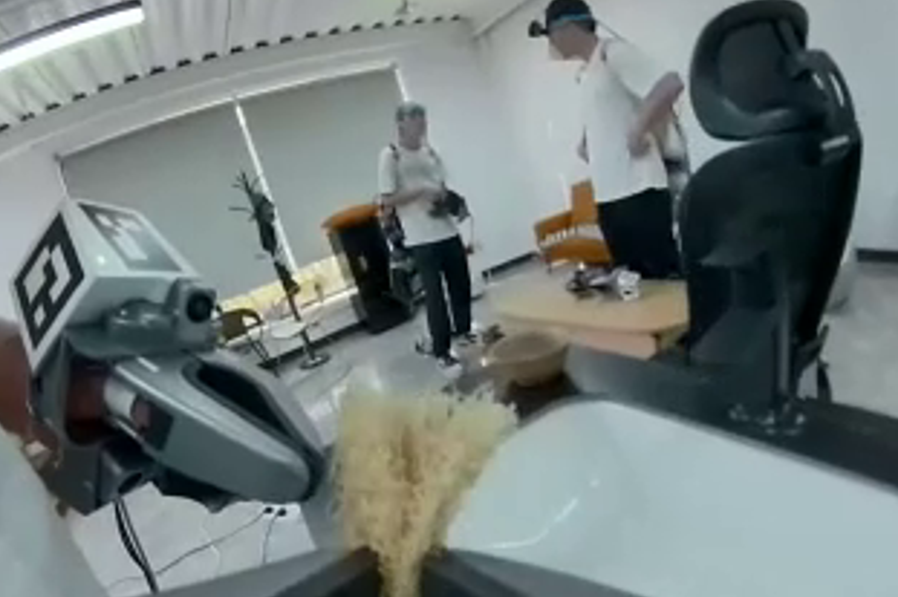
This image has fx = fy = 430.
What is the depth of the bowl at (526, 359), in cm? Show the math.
Real size: about 11.4 cm
Opposite edges: (486, 359), (564, 359)
Size in the image = 564 - 486 = 78 px
Depth = focal length * real size / size in the image = 430 * 11.4 / 78 = 62.8 cm
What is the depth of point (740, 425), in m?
0.364
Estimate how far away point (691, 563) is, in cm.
27.2
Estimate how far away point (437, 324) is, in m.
2.879
